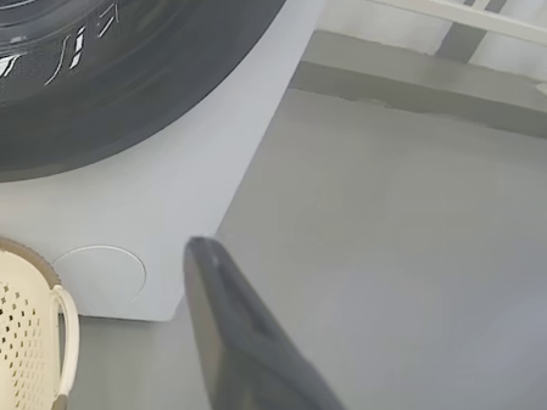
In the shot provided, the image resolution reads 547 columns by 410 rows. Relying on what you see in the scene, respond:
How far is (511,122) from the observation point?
162.7 centimetres

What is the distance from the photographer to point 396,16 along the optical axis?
5.192 ft

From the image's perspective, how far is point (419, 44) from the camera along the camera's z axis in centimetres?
167.1

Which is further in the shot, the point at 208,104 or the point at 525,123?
the point at 525,123

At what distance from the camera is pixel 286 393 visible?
7.8 cm

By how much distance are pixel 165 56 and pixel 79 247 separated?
0.749 feet

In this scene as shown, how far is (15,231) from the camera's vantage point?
0.505 m

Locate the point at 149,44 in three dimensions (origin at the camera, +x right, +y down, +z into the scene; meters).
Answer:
(-0.081, -0.109, 0.398)

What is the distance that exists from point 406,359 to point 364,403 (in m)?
0.112

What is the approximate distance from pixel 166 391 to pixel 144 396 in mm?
25

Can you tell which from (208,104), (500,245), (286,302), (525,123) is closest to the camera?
(208,104)

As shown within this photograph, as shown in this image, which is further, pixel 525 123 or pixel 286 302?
pixel 525 123

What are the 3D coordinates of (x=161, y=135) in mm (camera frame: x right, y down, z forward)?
(-89, -56, 491)

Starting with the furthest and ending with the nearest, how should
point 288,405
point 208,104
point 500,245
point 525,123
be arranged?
point 525,123, point 500,245, point 208,104, point 288,405

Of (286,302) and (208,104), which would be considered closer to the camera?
(208,104)

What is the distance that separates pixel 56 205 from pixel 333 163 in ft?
2.342

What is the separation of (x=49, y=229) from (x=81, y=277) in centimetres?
7.4

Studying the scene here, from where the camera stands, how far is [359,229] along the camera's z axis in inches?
39.90

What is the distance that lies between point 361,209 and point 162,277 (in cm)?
51.8

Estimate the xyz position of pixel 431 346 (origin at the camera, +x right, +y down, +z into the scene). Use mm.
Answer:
(188, 176, 858)

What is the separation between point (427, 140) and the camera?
4.602 ft

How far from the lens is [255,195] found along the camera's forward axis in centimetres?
96.3

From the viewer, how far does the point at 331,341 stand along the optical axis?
77.7 cm
